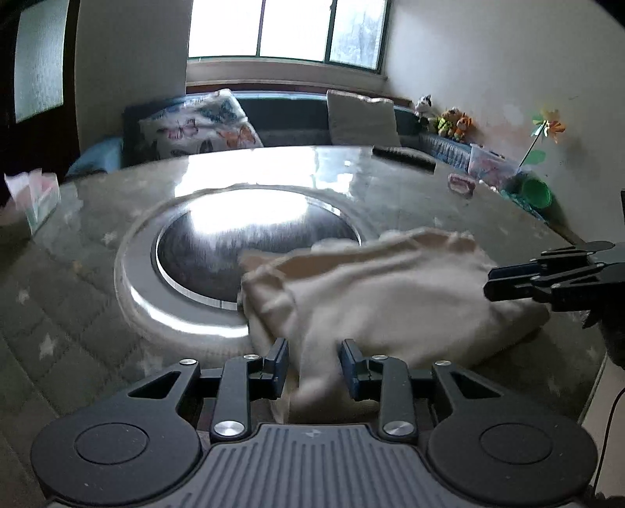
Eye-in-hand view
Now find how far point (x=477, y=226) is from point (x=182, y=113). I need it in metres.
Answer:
Around 1.54 m
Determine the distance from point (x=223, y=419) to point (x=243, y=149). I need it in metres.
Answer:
Around 1.58 m
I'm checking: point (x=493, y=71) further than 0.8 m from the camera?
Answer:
Yep
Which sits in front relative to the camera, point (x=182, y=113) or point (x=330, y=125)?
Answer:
Point (x=182, y=113)
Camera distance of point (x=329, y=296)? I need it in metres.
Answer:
Around 0.21 m
